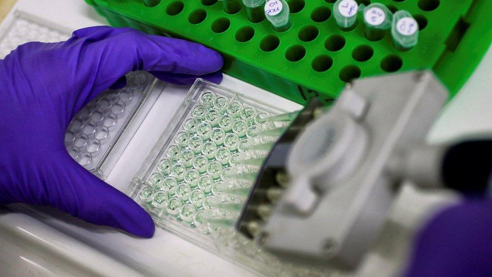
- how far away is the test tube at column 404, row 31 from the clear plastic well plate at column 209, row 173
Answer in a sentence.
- Measured in 3D, the distance from the clear plastic well plate at column 209, row 173 to the test tube at column 404, row 31 is 134 millimetres.
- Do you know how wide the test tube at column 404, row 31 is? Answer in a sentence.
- To grasp the test tube at column 404, row 31, the gripper must open about 15 millimetres.
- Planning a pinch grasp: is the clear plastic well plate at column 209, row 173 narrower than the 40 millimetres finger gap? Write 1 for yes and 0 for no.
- 0
